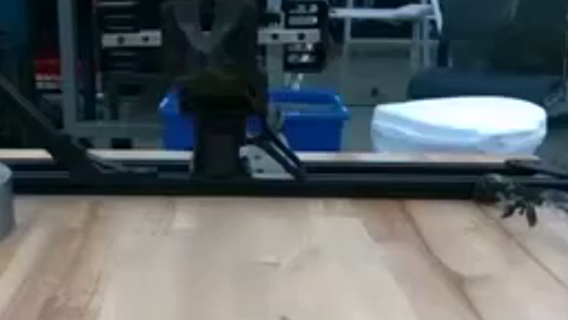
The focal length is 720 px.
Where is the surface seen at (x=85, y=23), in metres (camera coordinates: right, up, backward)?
(-0.746, 0.508, -2.677)

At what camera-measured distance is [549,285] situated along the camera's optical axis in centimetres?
57.4

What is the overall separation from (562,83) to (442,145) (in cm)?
132.7

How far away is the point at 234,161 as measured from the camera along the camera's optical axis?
0.751 metres

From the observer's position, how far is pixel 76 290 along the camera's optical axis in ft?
1.703

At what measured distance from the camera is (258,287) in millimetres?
539

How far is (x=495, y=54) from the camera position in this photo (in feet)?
10.082

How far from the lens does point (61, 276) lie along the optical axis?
0.539 meters

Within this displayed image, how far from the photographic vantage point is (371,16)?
495.3cm

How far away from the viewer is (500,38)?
3.064 meters

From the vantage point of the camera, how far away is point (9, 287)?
0.512m

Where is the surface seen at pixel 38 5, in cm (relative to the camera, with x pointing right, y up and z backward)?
(-88.2, 55.3, -255.2)

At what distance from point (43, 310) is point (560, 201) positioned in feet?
1.688

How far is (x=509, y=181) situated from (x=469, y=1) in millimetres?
2518

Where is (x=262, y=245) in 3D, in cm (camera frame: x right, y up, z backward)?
(-2.0, -7.4, -62.1)

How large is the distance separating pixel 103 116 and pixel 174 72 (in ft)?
7.835
